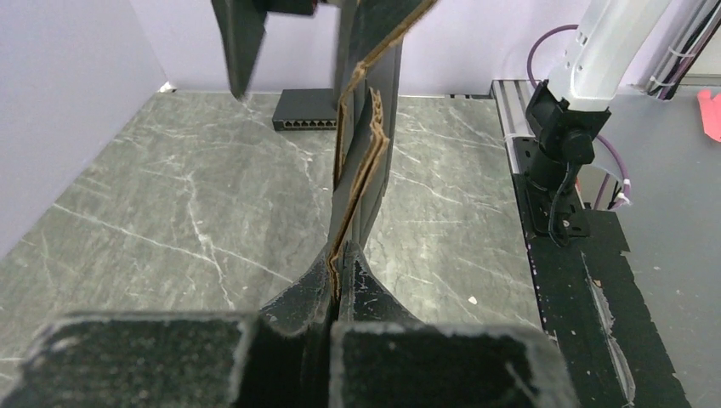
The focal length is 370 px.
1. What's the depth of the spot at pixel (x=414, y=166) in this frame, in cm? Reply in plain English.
Along the camera's viewing axis, the spot at pixel (x=414, y=166) is 58.4 centimeters out.
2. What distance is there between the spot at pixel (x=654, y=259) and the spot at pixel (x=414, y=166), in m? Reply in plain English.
The distance of the spot at pixel (x=654, y=259) from the spot at pixel (x=414, y=166) is about 0.333 meters.
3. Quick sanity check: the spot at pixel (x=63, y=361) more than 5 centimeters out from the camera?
no
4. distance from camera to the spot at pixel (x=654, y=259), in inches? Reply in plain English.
From the lens, the spot at pixel (x=654, y=259) is about 17.5 inches away.
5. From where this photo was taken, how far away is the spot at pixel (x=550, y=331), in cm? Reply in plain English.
In this image, the depth of the spot at pixel (x=550, y=331) is roughly 39.5 centimeters.
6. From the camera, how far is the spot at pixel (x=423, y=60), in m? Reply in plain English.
The estimated depth of the spot at pixel (x=423, y=60) from the camera is 0.720 meters.
